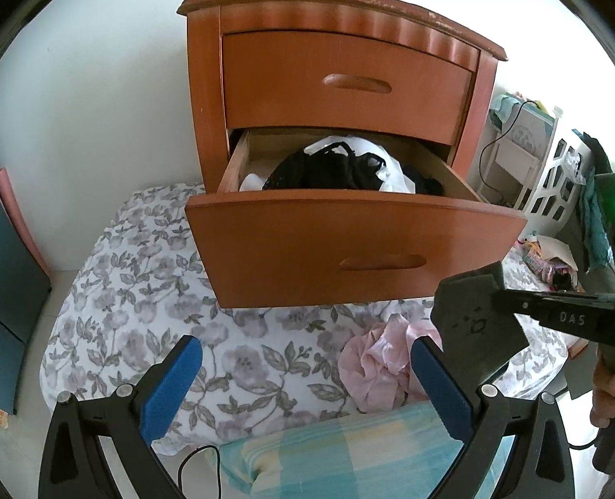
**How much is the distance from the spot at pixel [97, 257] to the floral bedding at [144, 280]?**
Around 22.0 centimetres

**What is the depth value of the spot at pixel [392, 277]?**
Around 27.1 centimetres

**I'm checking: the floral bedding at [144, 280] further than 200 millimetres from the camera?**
Yes

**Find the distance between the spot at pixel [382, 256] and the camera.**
Around 24.7 centimetres

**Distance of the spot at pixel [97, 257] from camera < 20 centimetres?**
No

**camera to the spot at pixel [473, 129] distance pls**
Around 32.6 centimetres

